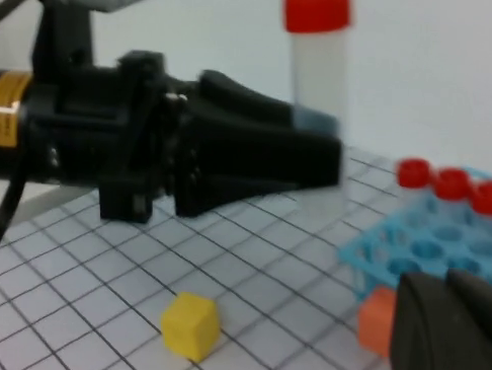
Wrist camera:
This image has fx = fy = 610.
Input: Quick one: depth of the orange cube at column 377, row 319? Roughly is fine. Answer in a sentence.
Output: Relative to the camera, the orange cube at column 377, row 319 sits at a depth of 43 cm.
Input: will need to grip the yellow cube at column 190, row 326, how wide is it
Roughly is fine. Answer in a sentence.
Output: Width-wise, the yellow cube at column 190, row 326 comes in at 5 cm.
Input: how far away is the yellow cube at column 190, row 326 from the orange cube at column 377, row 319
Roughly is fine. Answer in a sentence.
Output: The segment joining the orange cube at column 377, row 319 and the yellow cube at column 190, row 326 has a length of 13 cm.
